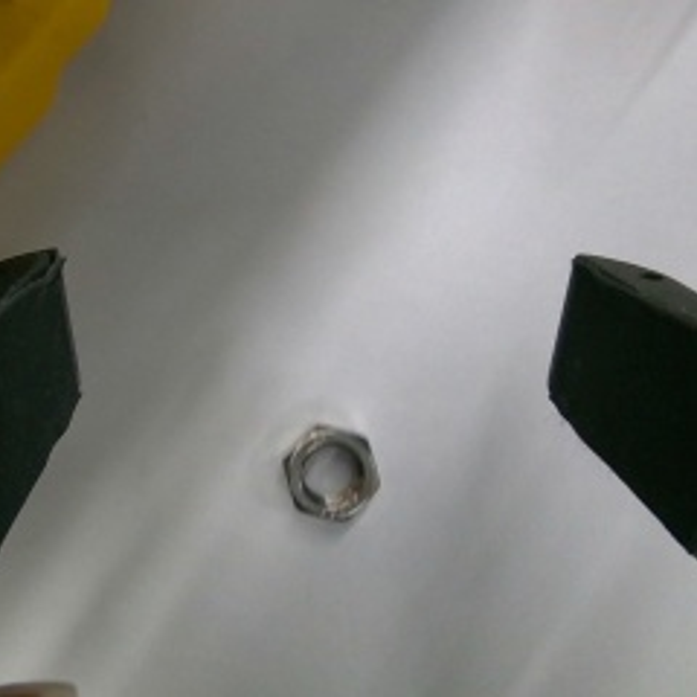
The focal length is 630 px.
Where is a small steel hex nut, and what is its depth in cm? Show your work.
Location: (335, 506)
Edges: (315, 425), (346, 518)
Apparent size = sqrt((346 - 315)**2 + (518 - 425)**2) = 98 px
Actual size ~ 2.5 cm
Distance from the camera = focal length * actual size / apparent size = 630 * 2.5 / 98 = 16.1 cm
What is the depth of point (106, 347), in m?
0.16
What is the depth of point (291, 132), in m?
0.17
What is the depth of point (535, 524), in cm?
15.8
